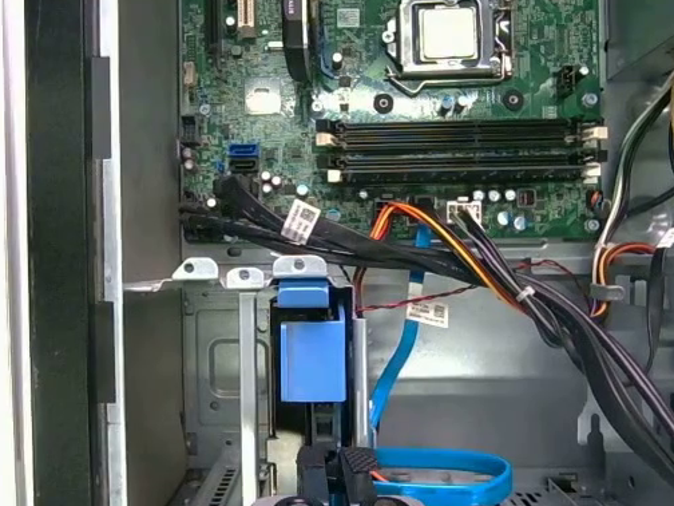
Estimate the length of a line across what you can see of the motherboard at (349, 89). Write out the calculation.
True size: about 24.7 cm
Edges: (181, 89), (601, 89)
Size in the image = 601 - 181 = 420 px
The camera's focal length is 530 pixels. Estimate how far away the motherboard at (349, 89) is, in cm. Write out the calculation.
Distance = focal length * true size / size in the image = 530 * 24.7 / 420 = 31.2 cm
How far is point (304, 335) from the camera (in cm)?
17.3
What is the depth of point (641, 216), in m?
0.313
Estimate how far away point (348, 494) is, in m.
0.133
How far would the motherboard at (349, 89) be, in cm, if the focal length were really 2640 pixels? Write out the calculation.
Distance = focal length * true size / size in the image = 2640 * 24.7 / 420 = 155.3 cm
